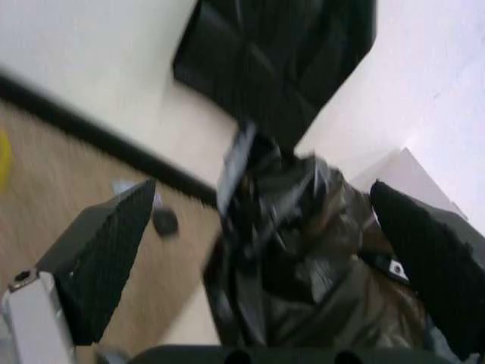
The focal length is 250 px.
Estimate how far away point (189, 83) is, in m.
0.46
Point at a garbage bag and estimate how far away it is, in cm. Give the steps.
Location: (270, 60)
Opposite edges: (173, 74), (348, 74)
Span in the image = 348 - 173 = 175 px
True span ≈ 35.0 cm
Depth = focal length * true span / span in the image = 250 * 35.0 / 175 = 50.0 cm
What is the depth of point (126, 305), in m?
0.40
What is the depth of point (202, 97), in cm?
48.6
